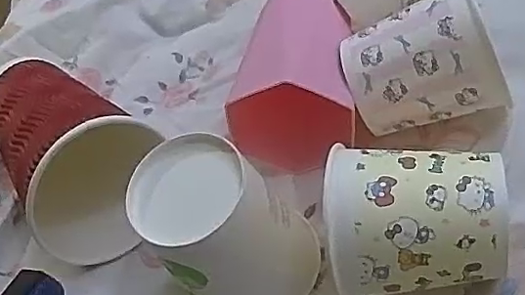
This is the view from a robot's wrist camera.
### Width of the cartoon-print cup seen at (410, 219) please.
Looks like 0.069 metres.

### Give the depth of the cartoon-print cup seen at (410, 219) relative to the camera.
The cartoon-print cup seen at (410, 219) sits about 0.223 metres away.

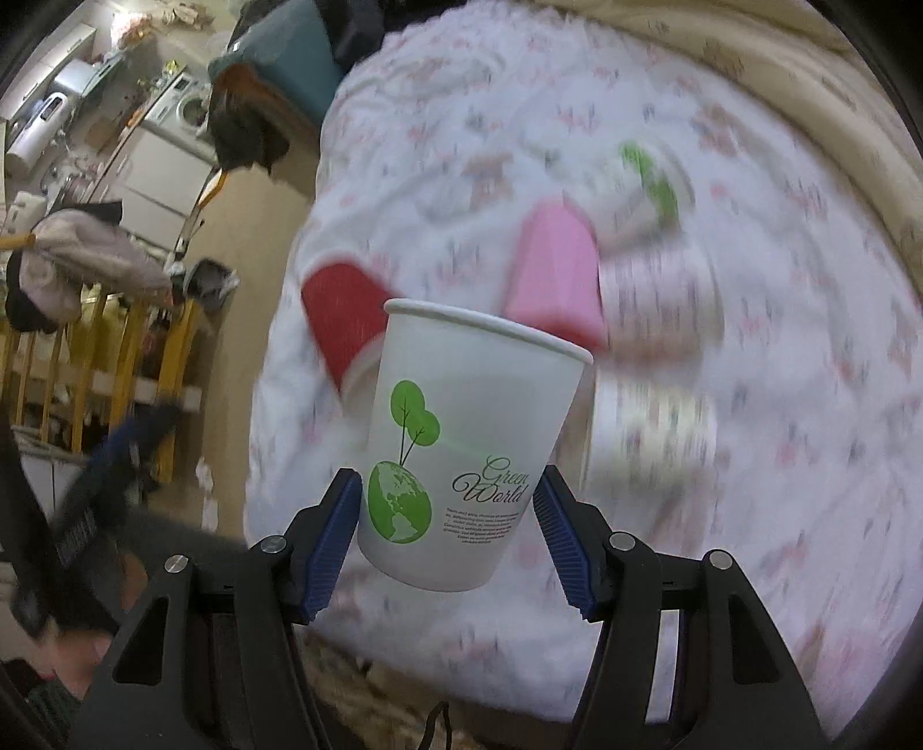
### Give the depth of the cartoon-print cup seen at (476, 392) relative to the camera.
The cartoon-print cup seen at (476, 392) sits about 0.084 metres away.

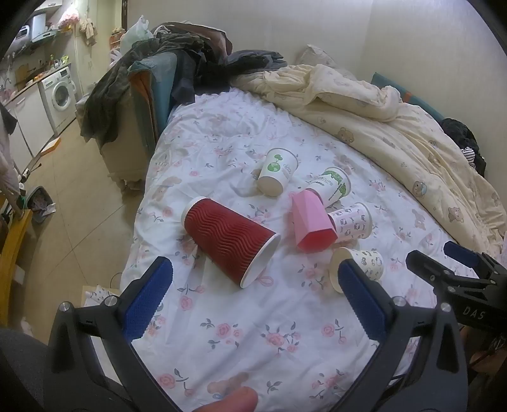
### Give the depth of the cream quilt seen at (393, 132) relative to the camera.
The cream quilt seen at (393, 132) sits about 0.559 metres away.

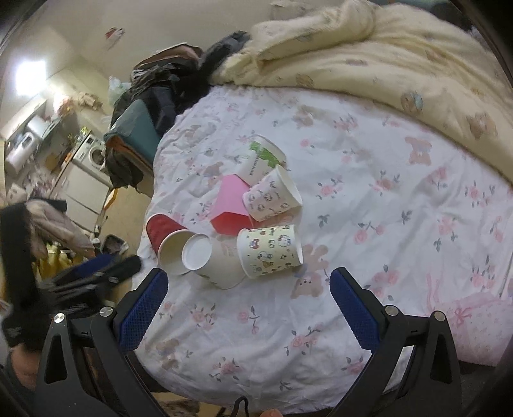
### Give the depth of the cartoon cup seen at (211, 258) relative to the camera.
The cartoon cup seen at (211, 258) sits about 0.236 metres away.

